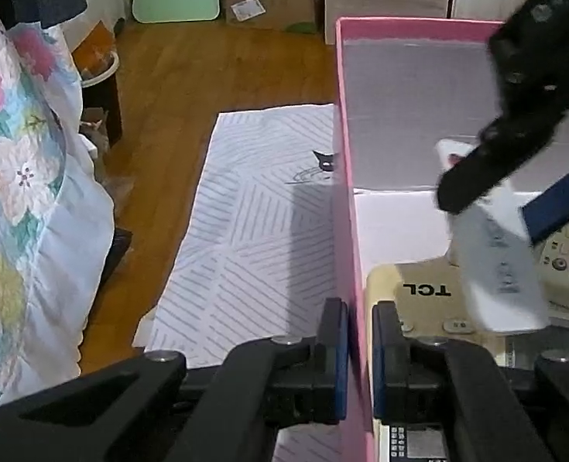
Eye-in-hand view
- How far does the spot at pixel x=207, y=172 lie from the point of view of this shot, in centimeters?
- Somewhere near 35.0 cm.
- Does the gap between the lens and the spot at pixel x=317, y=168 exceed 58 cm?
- No.
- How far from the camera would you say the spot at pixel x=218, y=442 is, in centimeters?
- That's 6.9 cm.
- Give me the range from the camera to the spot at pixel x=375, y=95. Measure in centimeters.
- Looks like 29.0 cm.
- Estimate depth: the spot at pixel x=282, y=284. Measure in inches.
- Somewhere near 11.2 in.
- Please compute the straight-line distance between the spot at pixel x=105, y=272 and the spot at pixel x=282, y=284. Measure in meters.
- Somewhere around 0.963 m.
